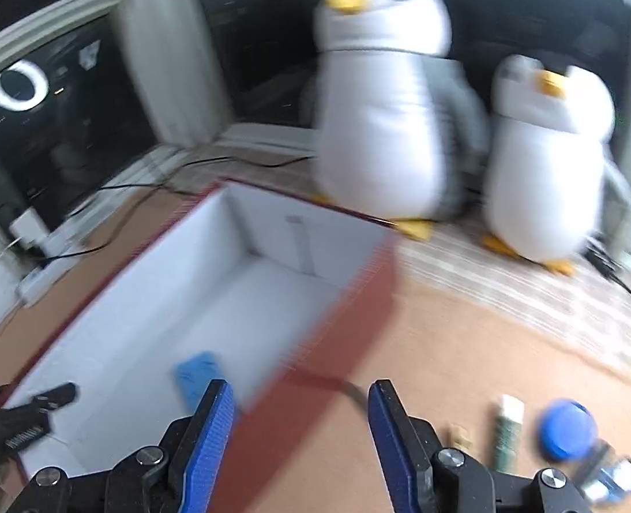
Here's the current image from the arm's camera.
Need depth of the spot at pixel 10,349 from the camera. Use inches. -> 14.2 inches
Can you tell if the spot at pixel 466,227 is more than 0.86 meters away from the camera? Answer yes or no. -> no
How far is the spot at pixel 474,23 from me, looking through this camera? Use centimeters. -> 30.7 centimeters
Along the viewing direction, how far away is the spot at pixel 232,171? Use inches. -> 22.0 inches
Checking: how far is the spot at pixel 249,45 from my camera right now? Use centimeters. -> 51.4 centimeters
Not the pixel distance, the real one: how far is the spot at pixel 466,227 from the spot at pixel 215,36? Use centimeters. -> 52.6 centimeters
